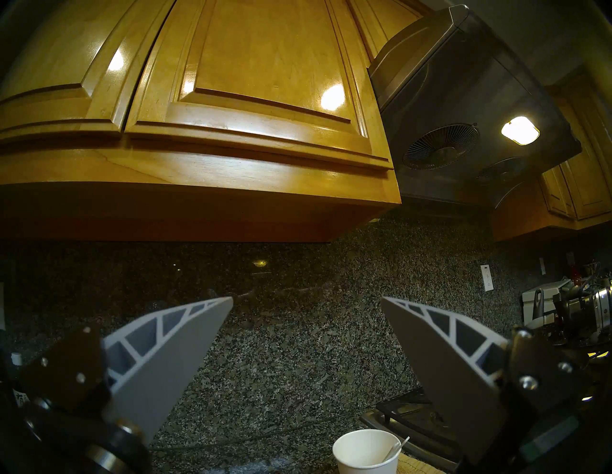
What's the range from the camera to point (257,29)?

366 millimeters

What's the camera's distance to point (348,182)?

377 millimeters

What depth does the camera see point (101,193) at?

258 millimeters

